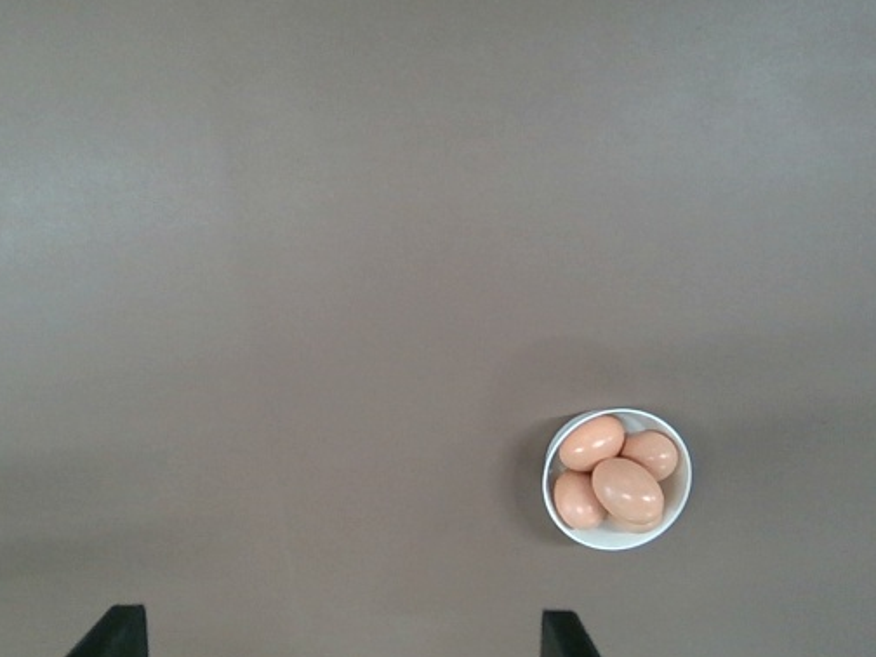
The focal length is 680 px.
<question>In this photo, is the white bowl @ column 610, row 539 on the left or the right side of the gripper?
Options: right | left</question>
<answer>right</answer>
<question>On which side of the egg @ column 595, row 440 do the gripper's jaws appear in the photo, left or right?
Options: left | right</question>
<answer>left</answer>
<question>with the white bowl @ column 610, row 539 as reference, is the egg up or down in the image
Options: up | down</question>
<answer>up</answer>
